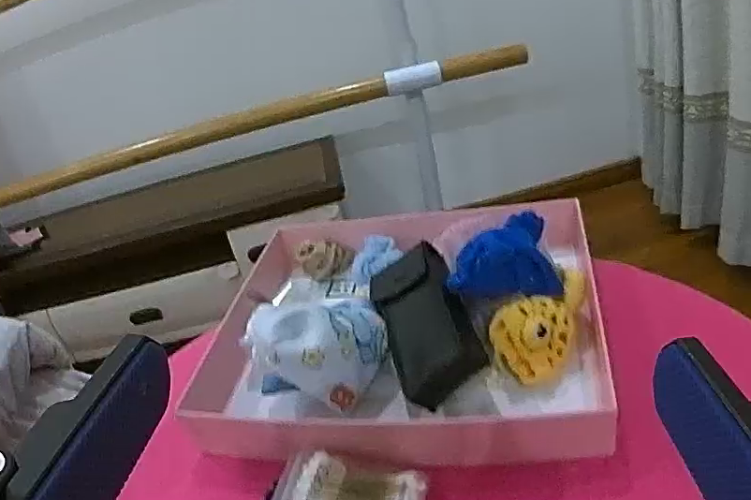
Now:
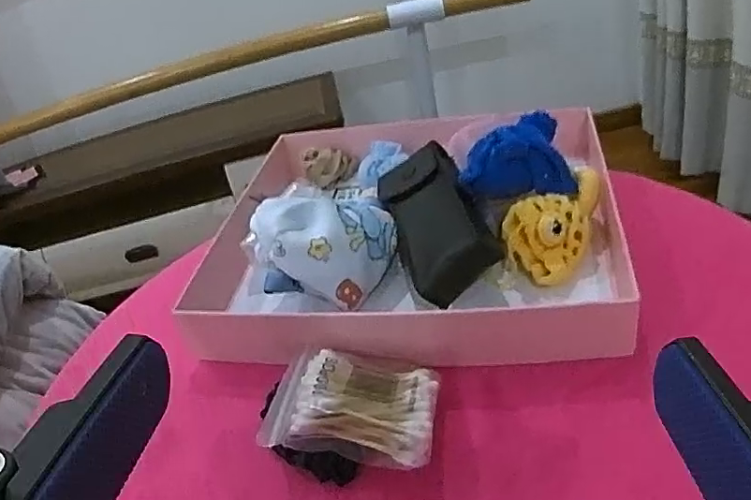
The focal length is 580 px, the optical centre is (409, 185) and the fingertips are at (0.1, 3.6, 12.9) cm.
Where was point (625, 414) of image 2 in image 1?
out of view
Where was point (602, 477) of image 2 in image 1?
out of view
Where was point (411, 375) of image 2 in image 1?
[400, 479]
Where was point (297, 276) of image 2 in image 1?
[292, 381]
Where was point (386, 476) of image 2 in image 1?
out of view
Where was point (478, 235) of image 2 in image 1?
[464, 346]
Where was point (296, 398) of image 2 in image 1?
out of view
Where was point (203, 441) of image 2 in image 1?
out of view
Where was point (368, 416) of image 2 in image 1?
out of view
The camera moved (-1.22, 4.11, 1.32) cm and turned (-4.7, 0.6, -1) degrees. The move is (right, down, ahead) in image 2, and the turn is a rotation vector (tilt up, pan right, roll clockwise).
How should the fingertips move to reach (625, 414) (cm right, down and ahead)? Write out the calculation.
Match in image 1: out of view, so can't triangulate
Depth by eye ≈ 28.7 cm
Right of the camera ≈ 11.9 cm
Down from the camera ≈ 12.7 cm
From the fingertips = (right, down, depth) − fingertips = (11.9, 12.7, 28.7) − (0.1, 3.6, 12.9) = (11.8, 9.1, 15.8) cm
Is that point where the fingertips would close? no
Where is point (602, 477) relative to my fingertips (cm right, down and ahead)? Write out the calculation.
Match in image 1: out of view, so can't triangulate
Depth by eye ≈ 25.7 cm
Right of the camera ≈ 9.8 cm
Down from the camera ≈ 14.9 cm
From the fingertips = (right, down, depth) − fingertips = (9.8, 14.9, 25.7) − (0.1, 3.6, 12.9) = (9.7, 11.3, 12.8) cm
Is that point where the fingertips would close? no
